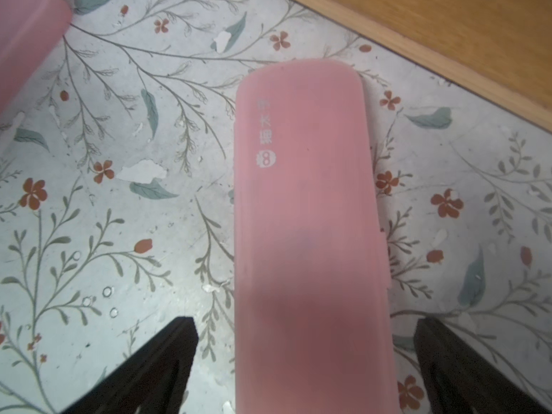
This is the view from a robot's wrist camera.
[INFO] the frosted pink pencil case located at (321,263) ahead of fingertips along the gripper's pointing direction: 3.7 centimeters
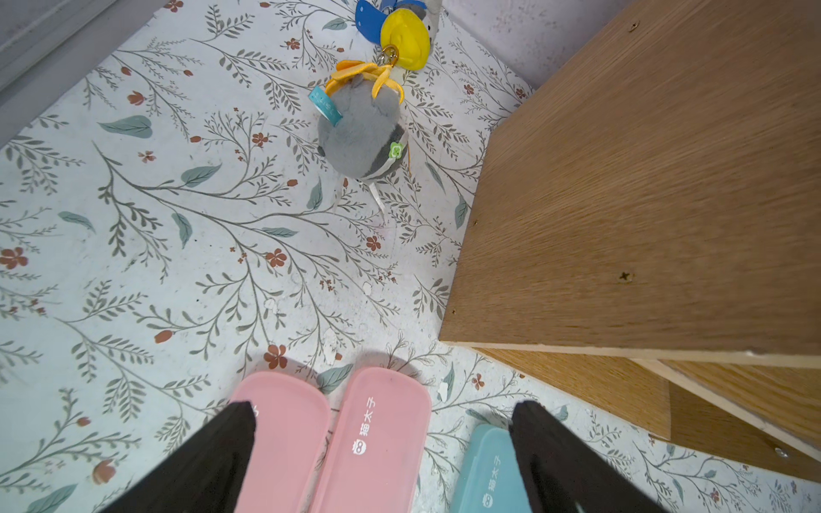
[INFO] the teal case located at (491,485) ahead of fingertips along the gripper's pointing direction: 7.6 centimeters
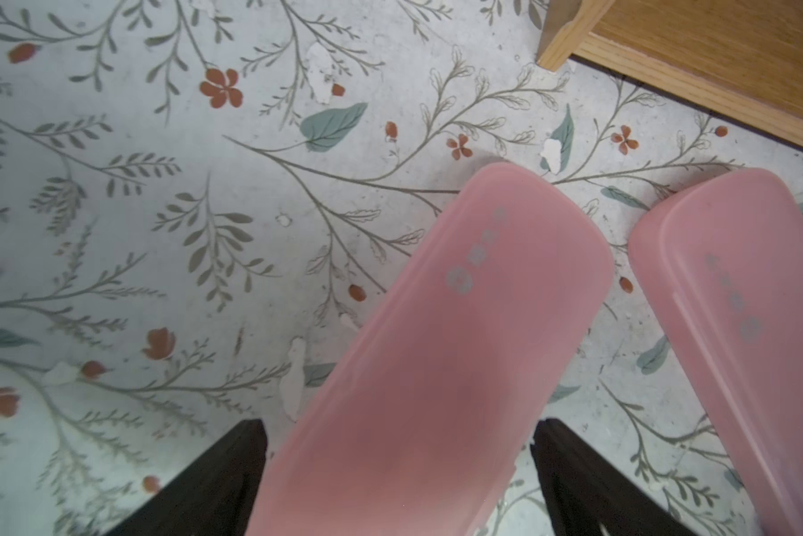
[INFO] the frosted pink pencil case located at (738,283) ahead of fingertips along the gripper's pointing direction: 6.1 centimeters
